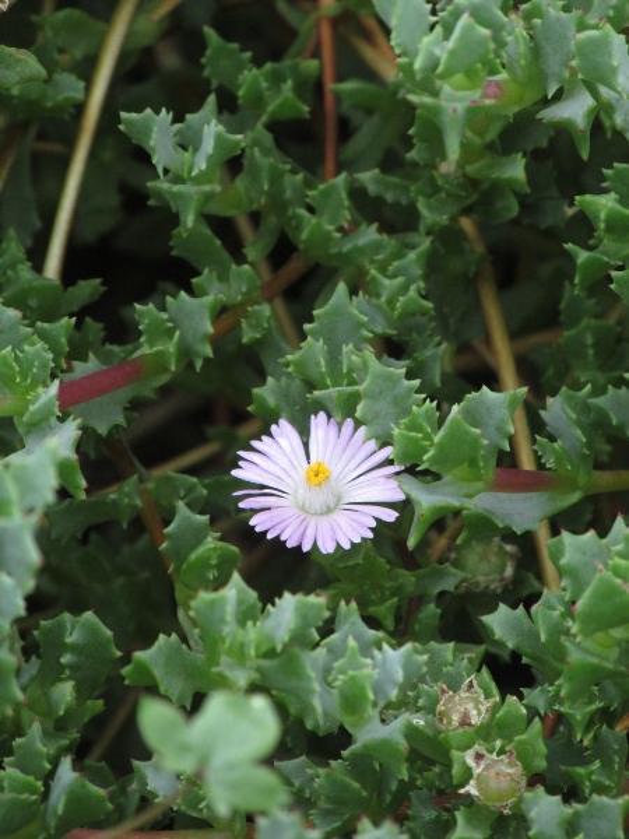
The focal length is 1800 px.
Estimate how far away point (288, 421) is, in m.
0.224
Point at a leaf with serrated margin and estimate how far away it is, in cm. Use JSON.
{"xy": [515, 511], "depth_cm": 21.0}
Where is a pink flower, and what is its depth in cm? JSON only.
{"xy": [317, 484], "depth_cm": 21.8}
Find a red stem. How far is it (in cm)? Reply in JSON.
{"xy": [104, 382], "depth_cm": 22.3}
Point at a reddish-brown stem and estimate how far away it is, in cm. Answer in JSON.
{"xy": [157, 367], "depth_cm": 22.6}
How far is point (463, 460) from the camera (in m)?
0.204
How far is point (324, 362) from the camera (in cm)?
21.7
